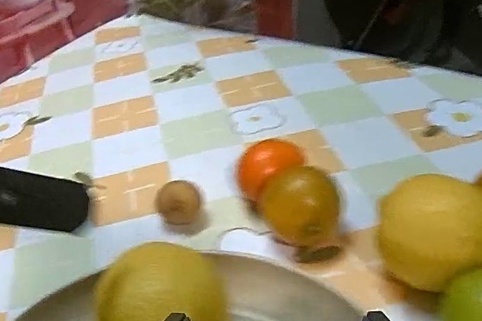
Operator: Looking at this photo, is the small tan fruit located at 179,197 or the lemon located at 440,225 farther from where the picture was taken?
Robot: small tan fruit
Operator: What would you say the width of the small tan fruit located at 179,197 is (centimeters)? Just the number.
Robot: 2.8
